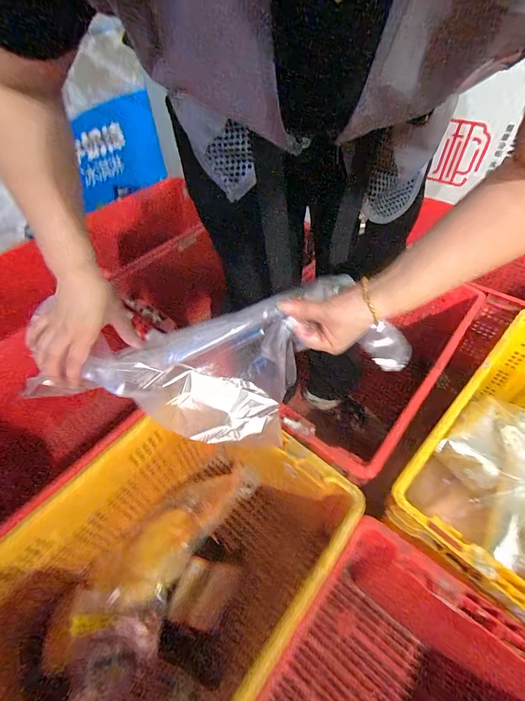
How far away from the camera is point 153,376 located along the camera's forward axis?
1.497 ft

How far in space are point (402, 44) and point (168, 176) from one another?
1.35 metres

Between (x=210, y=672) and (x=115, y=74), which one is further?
(x=115, y=74)

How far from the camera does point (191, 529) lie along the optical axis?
2.338 feet

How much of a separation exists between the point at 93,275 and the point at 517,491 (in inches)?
30.35

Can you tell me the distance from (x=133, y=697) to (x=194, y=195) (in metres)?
0.77

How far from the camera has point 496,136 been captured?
3.244 feet

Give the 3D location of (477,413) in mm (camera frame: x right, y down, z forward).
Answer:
(461, 134, 709)

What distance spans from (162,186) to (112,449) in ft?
3.75

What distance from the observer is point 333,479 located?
1.713ft

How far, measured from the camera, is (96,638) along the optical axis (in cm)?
54.3

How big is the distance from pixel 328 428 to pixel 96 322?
64.4cm

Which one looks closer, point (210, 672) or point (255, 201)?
point (255, 201)

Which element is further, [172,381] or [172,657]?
[172,657]

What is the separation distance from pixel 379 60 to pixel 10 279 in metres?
1.25

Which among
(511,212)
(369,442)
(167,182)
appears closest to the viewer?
(511,212)

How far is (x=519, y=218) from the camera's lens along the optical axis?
0.29m

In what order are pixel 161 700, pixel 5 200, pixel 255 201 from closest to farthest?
pixel 255 201, pixel 161 700, pixel 5 200

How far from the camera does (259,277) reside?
466 mm

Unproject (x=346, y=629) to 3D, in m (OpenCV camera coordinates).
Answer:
(0.165, 0.552, 0.656)

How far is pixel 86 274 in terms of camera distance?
391 mm

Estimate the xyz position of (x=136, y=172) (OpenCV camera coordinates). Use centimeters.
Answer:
(-47.6, -67.0, 124.9)

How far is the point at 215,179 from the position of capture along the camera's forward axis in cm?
42.8
